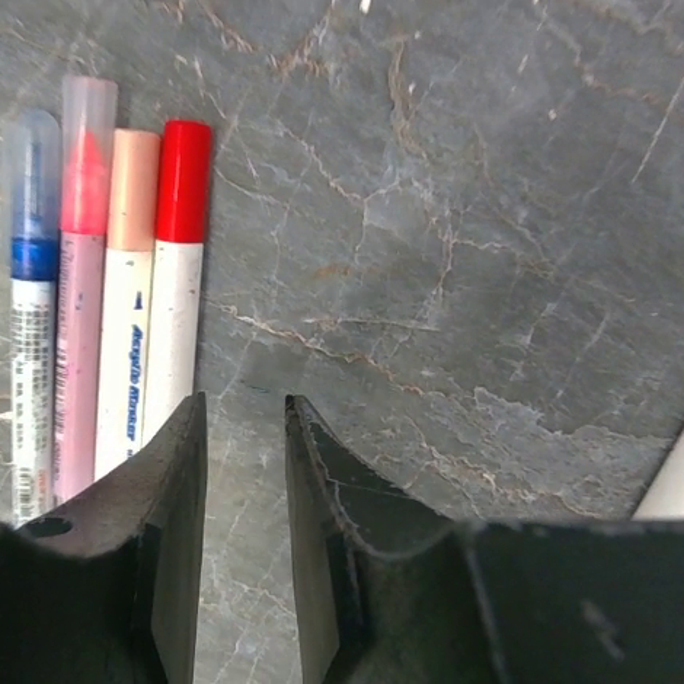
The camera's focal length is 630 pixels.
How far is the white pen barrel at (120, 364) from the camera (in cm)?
16.4
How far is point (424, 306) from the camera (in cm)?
17.0
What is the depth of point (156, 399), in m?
0.172
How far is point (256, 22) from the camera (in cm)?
15.8
